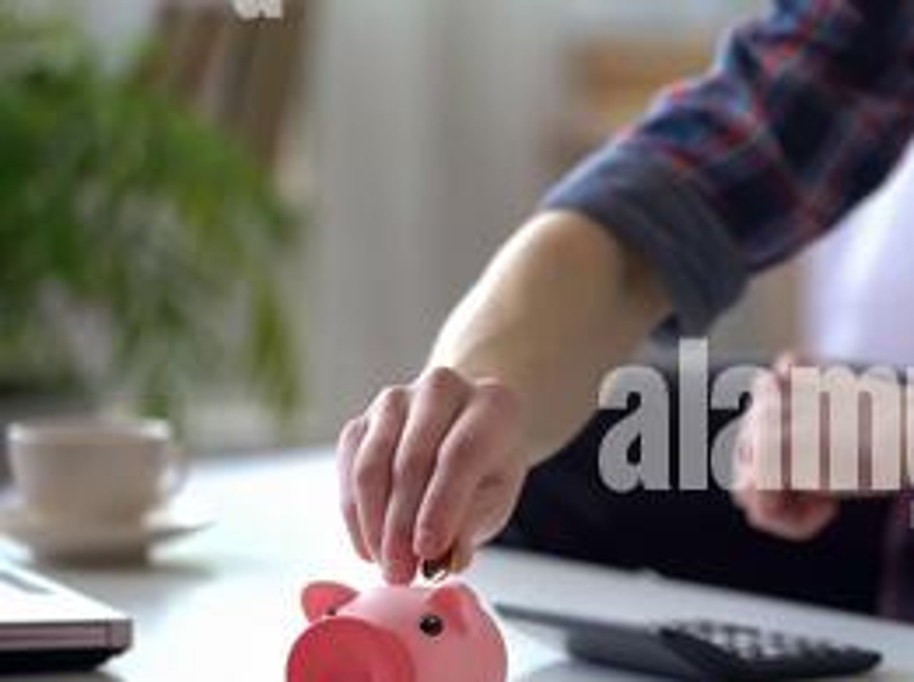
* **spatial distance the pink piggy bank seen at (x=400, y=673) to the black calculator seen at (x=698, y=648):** 0.25 m.
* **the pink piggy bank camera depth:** 1.82 m.
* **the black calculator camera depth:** 2.03 m.
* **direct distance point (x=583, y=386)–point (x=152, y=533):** 0.28 m.
